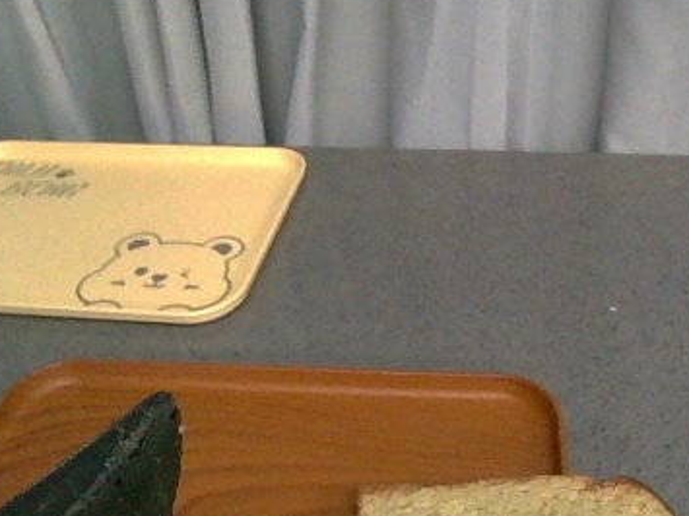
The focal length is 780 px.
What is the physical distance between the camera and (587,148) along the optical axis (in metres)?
0.666

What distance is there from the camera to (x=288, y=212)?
61.8 cm

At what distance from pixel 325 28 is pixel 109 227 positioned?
0.236 meters

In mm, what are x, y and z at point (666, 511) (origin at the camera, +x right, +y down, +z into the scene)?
(136, 108, 315)

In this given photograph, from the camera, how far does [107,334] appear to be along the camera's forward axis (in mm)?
509

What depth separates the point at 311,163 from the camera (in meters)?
0.684

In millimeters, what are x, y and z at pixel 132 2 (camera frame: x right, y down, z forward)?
(-171, -209, 648)

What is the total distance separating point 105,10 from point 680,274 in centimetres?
51.3

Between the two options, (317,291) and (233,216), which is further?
(233,216)

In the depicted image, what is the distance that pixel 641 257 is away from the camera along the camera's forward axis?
1.744 ft

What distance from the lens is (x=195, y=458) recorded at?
413 millimetres

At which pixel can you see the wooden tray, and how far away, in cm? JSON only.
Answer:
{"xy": [264, 451], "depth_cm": 41.3}

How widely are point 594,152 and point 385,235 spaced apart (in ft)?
0.732

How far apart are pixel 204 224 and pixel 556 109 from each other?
309 mm

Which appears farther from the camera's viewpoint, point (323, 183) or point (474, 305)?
point (323, 183)

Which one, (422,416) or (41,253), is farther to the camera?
(41,253)

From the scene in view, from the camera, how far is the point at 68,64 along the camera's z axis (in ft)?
2.333

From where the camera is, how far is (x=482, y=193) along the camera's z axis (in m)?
0.622
